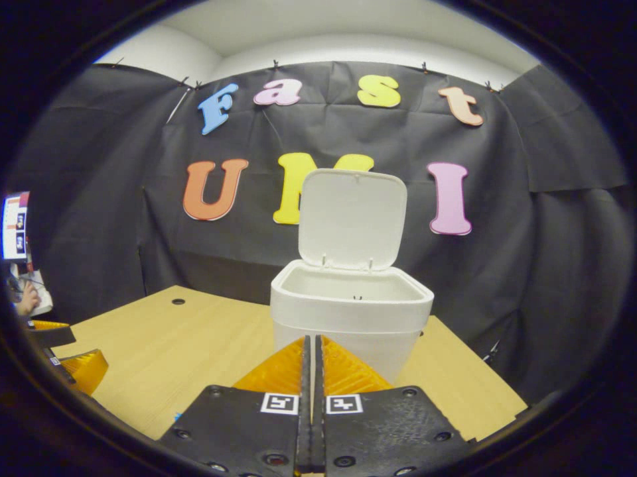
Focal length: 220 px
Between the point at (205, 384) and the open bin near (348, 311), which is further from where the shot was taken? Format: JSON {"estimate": "point at (205, 384)"}
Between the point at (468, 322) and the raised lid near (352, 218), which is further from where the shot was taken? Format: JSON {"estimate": "point at (468, 322)"}
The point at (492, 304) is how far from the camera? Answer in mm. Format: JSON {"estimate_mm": 606}
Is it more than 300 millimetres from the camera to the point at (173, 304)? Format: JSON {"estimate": true}
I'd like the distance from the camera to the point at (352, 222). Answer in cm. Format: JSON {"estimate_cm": 38.0}
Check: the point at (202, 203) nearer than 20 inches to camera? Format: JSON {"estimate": false}
